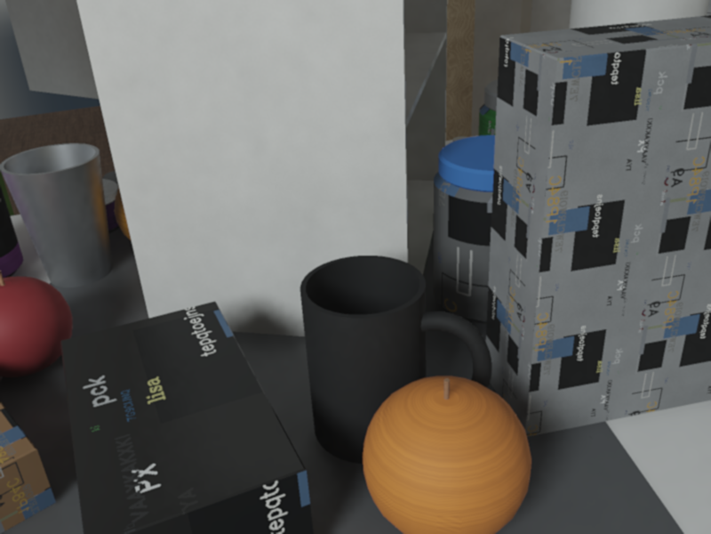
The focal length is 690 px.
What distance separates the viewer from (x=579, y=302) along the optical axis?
1.172 feet

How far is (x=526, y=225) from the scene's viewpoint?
1.146 ft

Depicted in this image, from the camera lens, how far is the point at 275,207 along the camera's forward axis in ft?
1.482

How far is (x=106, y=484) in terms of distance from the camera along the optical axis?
0.984 ft

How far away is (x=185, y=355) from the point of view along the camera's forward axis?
383mm

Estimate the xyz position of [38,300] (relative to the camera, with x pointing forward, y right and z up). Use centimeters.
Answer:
(45.0, -20.7, -2.2)

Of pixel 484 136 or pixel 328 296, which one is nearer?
pixel 328 296

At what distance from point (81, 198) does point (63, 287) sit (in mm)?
84

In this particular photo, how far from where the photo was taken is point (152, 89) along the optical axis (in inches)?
16.90

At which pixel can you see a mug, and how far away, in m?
(370, 343), 0.345 m

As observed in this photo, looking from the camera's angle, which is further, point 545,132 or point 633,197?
point 633,197

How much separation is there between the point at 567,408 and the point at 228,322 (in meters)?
0.244

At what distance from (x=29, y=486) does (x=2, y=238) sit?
0.297m

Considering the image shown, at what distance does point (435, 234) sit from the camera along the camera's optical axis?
1.635 feet

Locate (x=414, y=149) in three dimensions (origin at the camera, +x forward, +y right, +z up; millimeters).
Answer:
(725, 62, 124)

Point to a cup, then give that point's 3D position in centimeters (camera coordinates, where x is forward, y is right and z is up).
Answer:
(63, 210), at (54.2, -22.9, 4.4)

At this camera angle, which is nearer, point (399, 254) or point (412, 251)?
point (399, 254)

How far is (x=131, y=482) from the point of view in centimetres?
30.0

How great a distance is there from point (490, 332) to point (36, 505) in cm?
27.1
